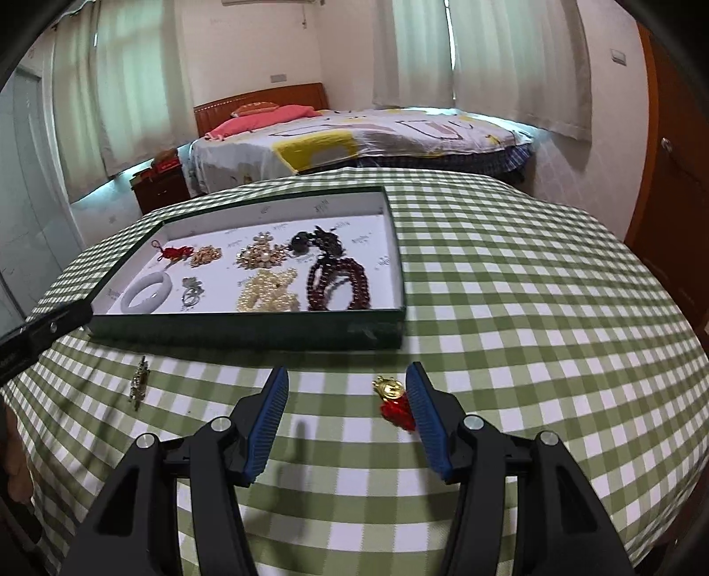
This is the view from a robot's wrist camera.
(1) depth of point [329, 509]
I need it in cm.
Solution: 10.0 centimetres
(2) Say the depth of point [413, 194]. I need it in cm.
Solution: 36.2 centimetres
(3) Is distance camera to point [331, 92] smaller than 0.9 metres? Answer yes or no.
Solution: No
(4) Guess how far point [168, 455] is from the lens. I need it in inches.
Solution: 2.4 inches
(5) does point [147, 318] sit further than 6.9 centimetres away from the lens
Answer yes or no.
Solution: Yes
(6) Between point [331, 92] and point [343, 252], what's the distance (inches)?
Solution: 115.3 inches
